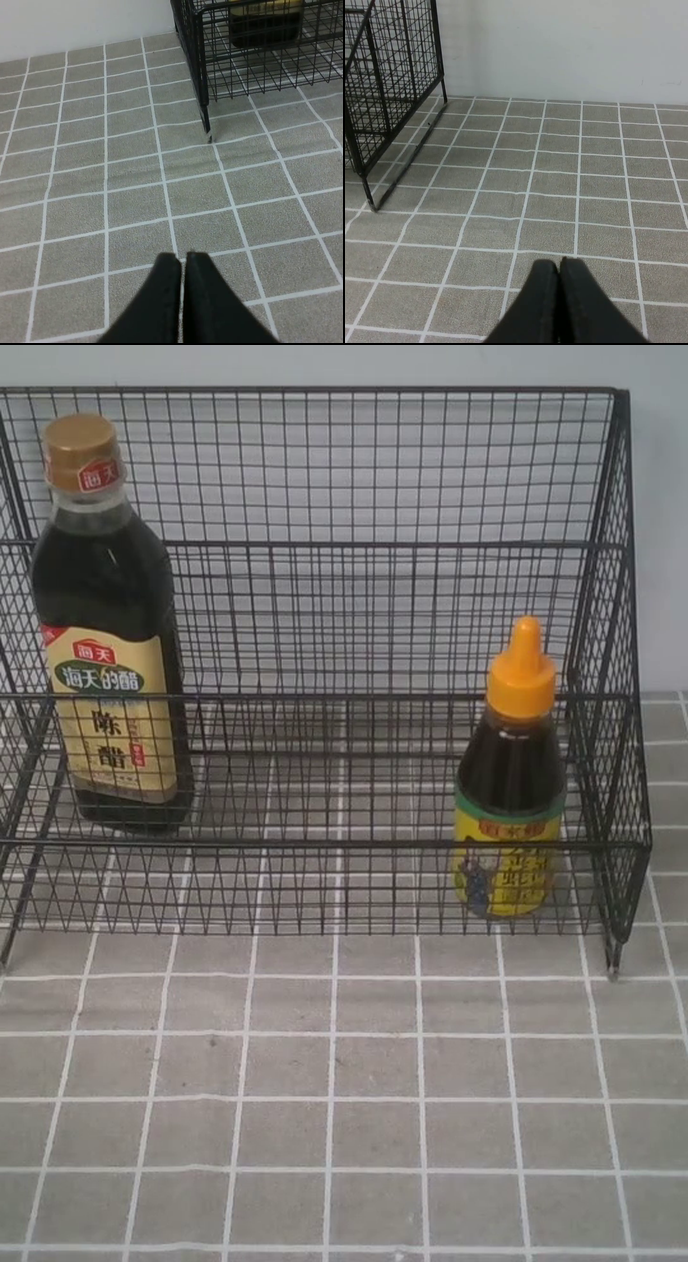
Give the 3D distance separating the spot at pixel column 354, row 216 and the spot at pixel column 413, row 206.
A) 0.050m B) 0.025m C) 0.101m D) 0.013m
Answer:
A)
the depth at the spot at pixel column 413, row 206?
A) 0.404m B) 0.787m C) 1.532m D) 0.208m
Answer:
A)
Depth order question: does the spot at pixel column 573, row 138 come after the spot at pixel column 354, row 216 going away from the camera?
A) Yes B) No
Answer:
A)
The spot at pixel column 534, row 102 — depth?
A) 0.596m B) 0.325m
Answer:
A)
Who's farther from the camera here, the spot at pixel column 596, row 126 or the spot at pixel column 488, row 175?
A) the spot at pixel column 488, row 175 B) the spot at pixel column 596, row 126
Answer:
B)
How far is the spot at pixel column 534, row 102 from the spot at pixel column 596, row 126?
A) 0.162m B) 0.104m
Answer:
B)
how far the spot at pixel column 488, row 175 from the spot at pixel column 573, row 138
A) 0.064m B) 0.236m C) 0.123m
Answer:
C)
